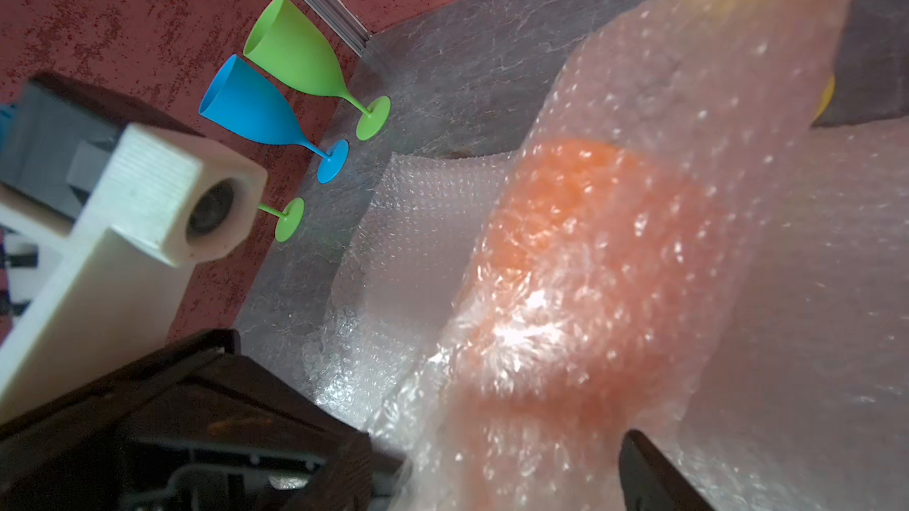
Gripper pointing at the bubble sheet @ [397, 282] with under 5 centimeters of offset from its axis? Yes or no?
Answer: No.
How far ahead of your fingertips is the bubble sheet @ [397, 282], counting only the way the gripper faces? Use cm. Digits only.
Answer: 22.0
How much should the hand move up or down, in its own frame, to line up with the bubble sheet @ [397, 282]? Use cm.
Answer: down: 7.7
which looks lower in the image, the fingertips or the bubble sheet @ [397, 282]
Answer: The fingertips.
